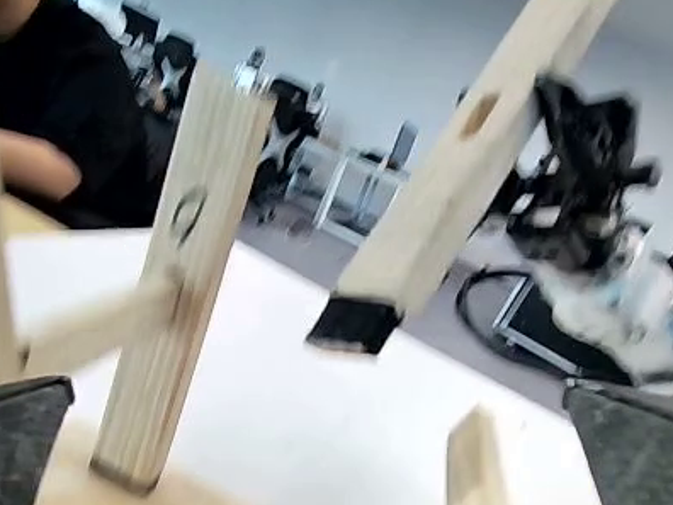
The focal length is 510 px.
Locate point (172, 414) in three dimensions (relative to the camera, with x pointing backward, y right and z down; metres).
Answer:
(-0.267, -0.090, 0.088)

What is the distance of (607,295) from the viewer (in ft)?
1.26

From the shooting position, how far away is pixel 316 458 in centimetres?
42.5

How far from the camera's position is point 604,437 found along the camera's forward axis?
0.283 ft

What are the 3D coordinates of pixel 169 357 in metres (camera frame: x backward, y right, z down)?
(-0.254, -0.086, 0.054)

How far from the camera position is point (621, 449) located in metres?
0.08

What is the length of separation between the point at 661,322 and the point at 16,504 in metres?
0.43

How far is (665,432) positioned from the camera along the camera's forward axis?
73 mm

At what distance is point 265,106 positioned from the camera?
0.754 feet

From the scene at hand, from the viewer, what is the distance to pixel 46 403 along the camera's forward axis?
8.3cm

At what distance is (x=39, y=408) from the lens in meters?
0.08

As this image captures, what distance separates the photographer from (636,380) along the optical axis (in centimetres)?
42.2

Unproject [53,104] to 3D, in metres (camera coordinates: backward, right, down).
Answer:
(-0.955, -0.510, -0.262)
